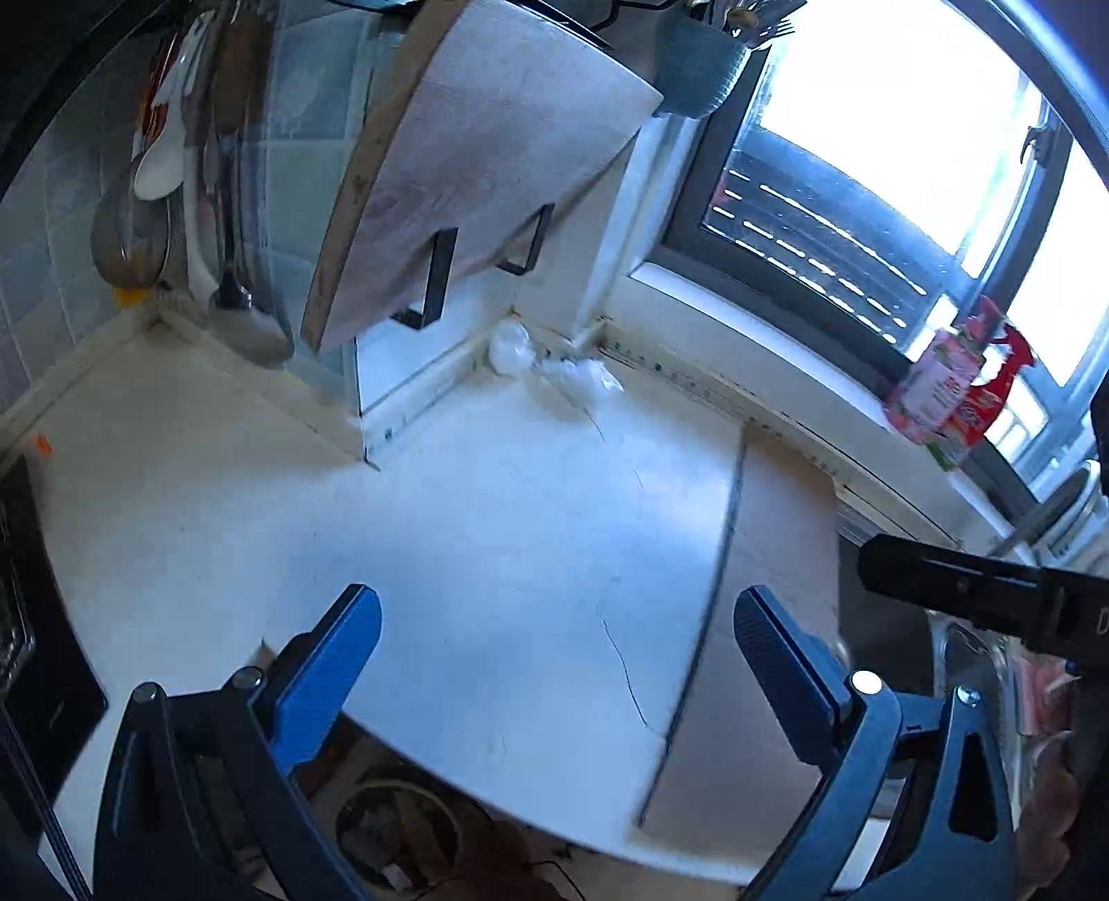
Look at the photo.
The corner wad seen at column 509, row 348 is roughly 2.2 inches across.
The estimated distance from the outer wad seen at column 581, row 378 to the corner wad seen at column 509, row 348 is 3.6 inches.
